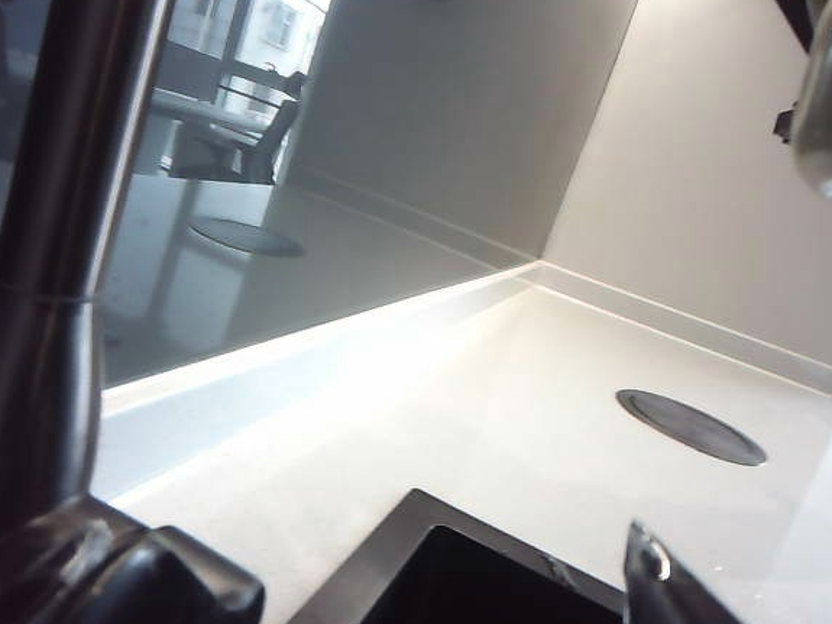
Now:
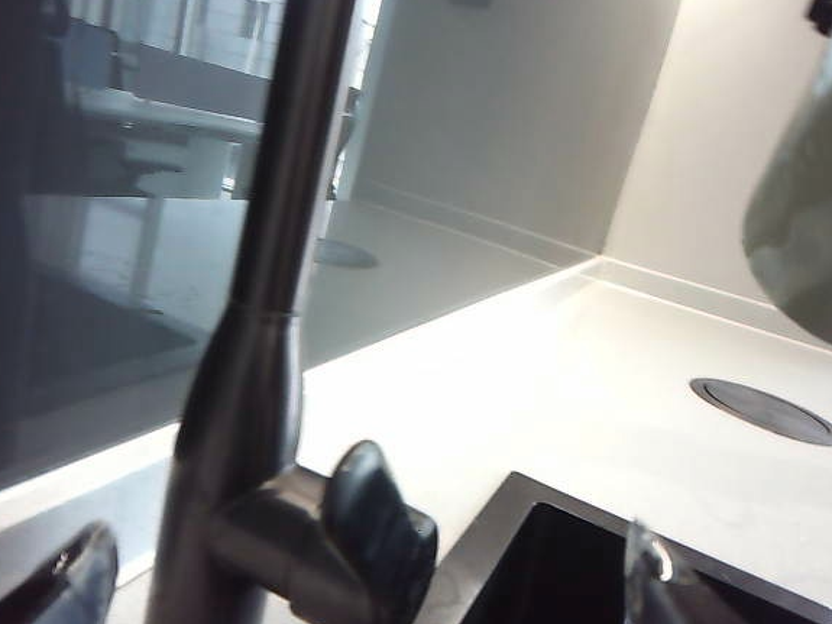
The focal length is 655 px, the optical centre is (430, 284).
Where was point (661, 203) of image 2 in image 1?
[604, 211]
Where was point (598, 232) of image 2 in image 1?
[539, 236]
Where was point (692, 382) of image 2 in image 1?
[619, 394]
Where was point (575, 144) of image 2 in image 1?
[517, 141]
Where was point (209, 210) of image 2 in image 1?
hidden
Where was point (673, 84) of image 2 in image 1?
[623, 92]
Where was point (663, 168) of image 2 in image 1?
[608, 176]
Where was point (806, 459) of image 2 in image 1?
[728, 481]
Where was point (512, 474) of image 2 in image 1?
[413, 491]
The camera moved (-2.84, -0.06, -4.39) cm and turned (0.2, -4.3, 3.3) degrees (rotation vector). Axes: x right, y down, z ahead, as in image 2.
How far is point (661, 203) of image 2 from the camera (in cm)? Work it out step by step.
In image 1: (604, 211)
Lens distortion: small
Corrected for the turn = (604, 211) rotated by (-0.2, 4.3, -3.3) degrees = (653, 200)
Disparity in x = 653 - 661 = -8 px, too small to triangulate
Depth ≈ 128.8 cm
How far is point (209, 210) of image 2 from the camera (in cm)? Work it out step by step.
In image 1: hidden, so can't triangulate
Depth ≈ 30.5 cm
